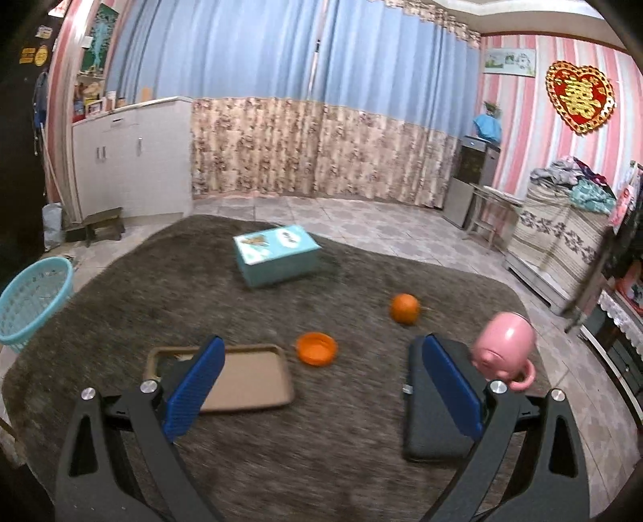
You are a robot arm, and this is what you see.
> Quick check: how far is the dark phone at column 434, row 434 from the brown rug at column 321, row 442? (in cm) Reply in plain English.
The distance of the dark phone at column 434, row 434 from the brown rug at column 321, row 442 is about 10.1 cm.
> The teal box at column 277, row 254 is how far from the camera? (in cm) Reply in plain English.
In camera coordinates, the teal box at column 277, row 254 has a depth of 32.9 cm.
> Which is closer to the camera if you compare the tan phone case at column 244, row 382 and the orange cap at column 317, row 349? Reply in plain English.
Between the tan phone case at column 244, row 382 and the orange cap at column 317, row 349, the lens is nearest to the tan phone case.
